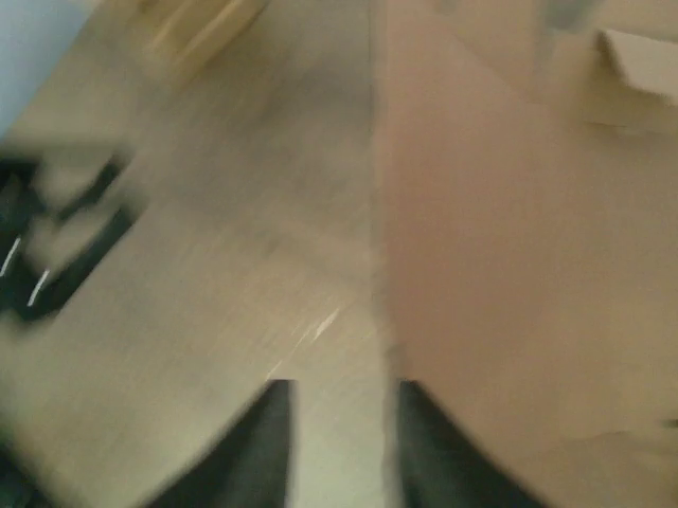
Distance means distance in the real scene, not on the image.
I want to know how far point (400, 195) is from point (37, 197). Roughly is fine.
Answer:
10 inches
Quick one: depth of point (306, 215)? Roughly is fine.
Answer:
15 inches
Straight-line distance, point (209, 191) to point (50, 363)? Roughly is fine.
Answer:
10 inches
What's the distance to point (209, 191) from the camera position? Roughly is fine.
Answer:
17 inches
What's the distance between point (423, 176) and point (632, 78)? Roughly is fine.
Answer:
7 inches
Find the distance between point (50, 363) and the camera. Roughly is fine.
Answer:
17 inches
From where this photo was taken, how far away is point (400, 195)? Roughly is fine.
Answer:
15 inches
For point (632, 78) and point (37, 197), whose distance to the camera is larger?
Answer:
Point (632, 78)
